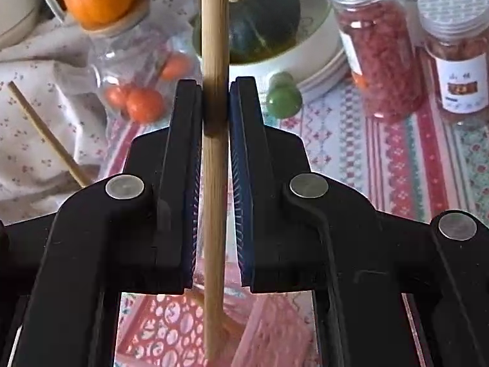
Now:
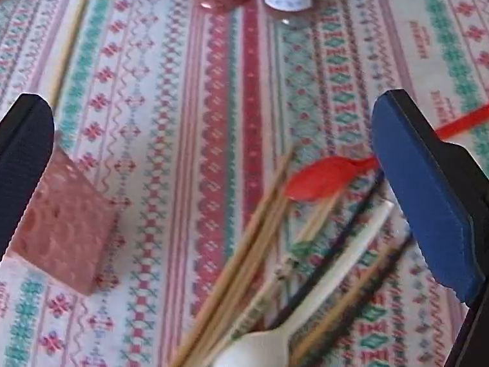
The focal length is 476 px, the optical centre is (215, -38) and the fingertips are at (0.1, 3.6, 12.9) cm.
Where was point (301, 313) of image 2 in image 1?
out of view
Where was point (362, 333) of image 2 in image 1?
out of view
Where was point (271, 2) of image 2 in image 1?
[450, 106]
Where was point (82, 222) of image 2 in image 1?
[284, 345]
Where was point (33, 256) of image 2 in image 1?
out of view
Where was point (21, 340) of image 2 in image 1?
out of view
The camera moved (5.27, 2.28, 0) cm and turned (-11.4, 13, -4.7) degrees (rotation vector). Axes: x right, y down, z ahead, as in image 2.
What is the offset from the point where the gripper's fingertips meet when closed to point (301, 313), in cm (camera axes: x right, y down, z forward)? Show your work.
Same point in image 1: out of view, so can't triangulate
Estimated depth ≈ 21.1 cm
Right of the camera ≈ 4.9 cm
Down from the camera ≈ 19.9 cm
Offset = (right, down, depth) - fingertips = (4.9, 19.9, 21.1) - (0.1, 3.6, 12.9) = (4.8, 16.3, 8.2) cm
Between the fingers? no
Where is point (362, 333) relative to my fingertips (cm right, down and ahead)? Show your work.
Same point in image 1: out of view, so can't triangulate
Estimated depth ≈ 19.5 cm
Right of the camera ≈ 8.2 cm
Down from the camera ≈ 20.7 cm
Offset = (right, down, depth) - fingertips = (8.2, 20.7, 19.5) - (0.1, 3.6, 12.9) = (8.1, 17.1, 6.6) cm
Between the fingers? no
